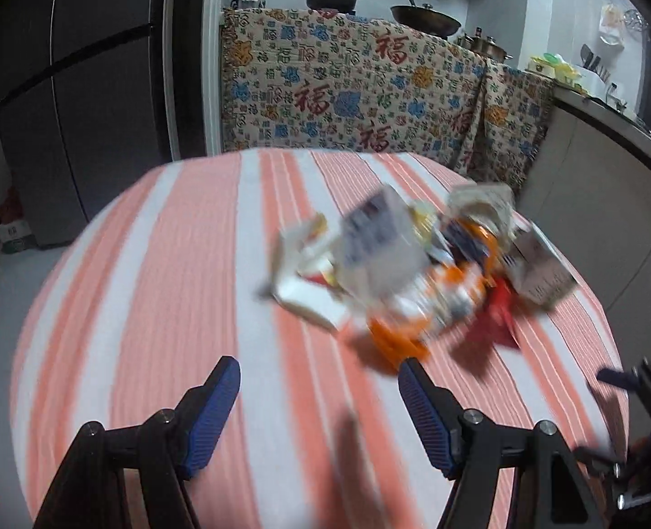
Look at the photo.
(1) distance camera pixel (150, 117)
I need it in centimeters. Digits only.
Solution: 74.6
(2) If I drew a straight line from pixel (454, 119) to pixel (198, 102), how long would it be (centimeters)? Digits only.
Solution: 95.8
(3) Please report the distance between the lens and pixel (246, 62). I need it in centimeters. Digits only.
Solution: 73.4
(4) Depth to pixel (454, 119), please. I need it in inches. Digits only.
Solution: 37.7
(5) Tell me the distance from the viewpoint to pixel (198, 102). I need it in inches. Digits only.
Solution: 29.8
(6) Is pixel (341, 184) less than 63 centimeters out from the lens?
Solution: Yep
